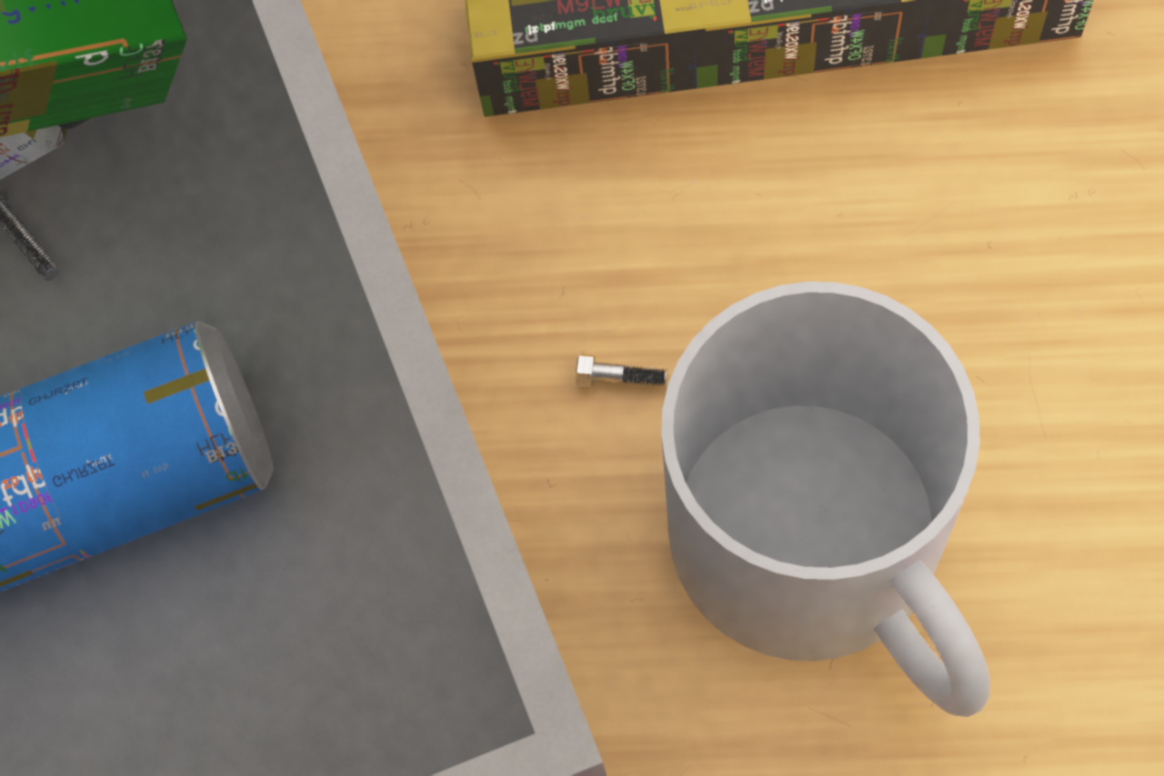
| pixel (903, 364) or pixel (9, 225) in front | pixel (903, 364) |
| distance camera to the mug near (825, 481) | 58 centimetres |
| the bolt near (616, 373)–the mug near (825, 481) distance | 7 centimetres |
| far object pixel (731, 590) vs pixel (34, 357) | pixel (34, 357) |
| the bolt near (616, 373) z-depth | 60 centimetres |
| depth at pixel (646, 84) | 63 centimetres |
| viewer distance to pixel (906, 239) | 61 centimetres |
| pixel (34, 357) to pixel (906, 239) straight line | 28 centimetres |
